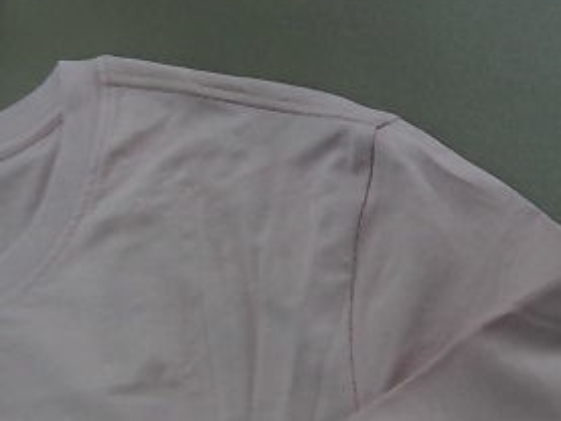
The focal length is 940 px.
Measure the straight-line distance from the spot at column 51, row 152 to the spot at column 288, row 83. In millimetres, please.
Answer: Somewhere around 106 mm.
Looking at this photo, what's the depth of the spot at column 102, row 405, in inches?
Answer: Looks like 13.9 in.
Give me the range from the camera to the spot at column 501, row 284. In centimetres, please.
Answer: It's about 31.0 cm away.
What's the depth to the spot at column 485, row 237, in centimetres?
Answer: Roughly 31.7 cm from the viewpoint.
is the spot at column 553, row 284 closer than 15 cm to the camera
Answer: No.
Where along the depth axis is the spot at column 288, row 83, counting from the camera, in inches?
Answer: Close to 14.5 in.
